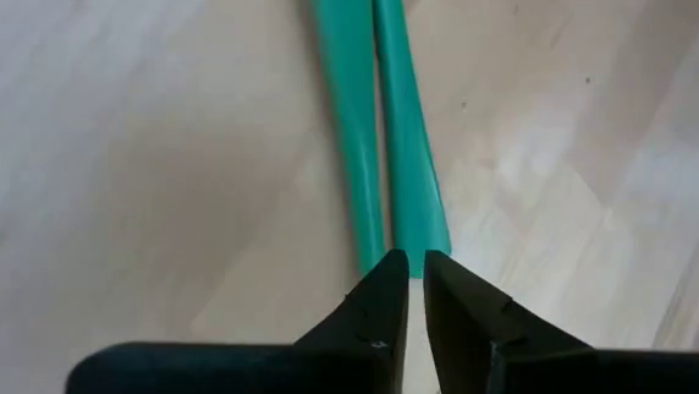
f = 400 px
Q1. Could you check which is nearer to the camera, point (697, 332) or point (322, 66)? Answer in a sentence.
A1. Point (322, 66) sits closer.

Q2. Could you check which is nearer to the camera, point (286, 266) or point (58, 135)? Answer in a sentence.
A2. Point (58, 135) sits closer.

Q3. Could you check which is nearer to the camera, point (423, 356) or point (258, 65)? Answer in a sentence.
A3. Point (258, 65) sits closer.

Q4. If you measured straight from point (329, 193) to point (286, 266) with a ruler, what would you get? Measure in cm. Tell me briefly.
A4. Just about 2.6 centimetres.

